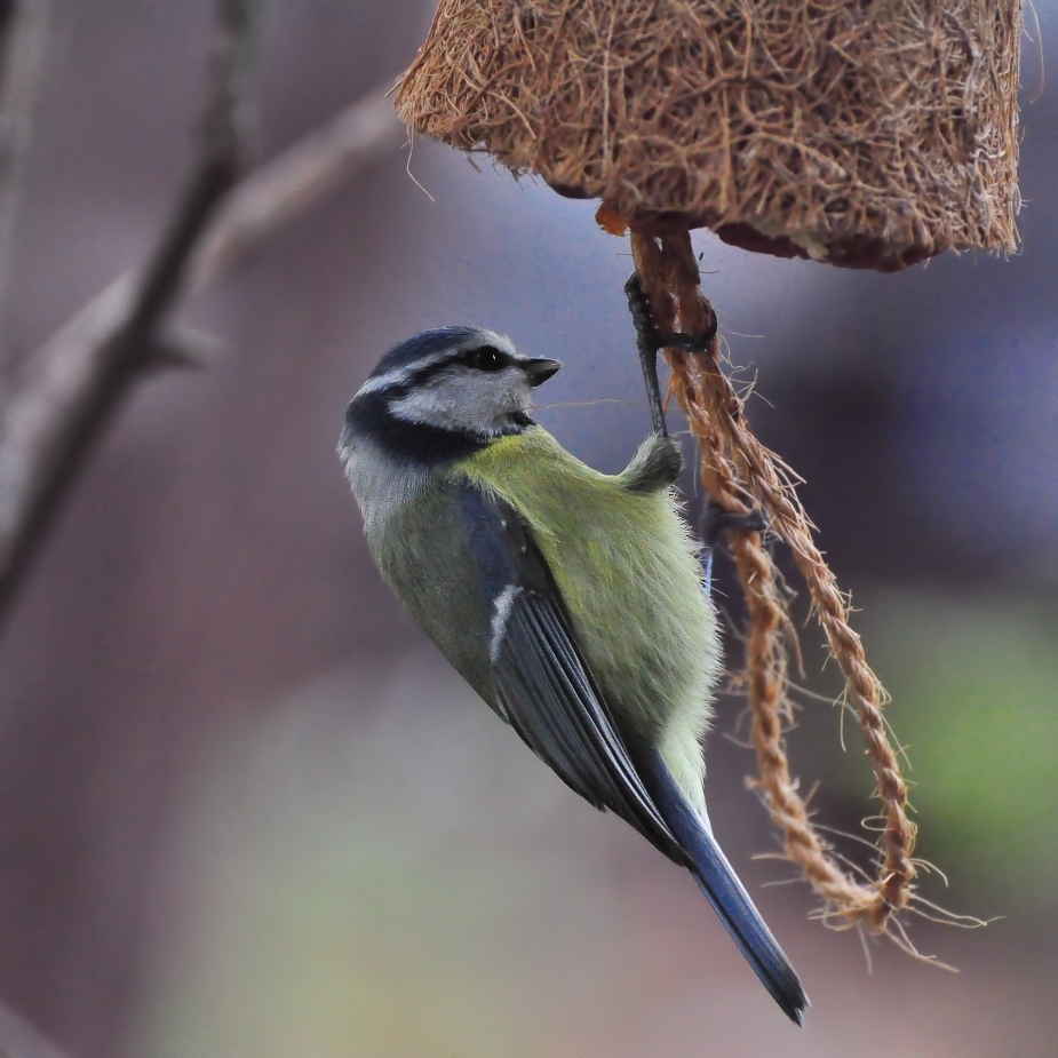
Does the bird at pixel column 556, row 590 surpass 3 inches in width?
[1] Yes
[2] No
2
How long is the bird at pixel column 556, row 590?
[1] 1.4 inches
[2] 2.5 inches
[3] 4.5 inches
3
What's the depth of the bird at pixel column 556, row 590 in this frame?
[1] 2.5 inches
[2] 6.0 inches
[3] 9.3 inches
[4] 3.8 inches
3
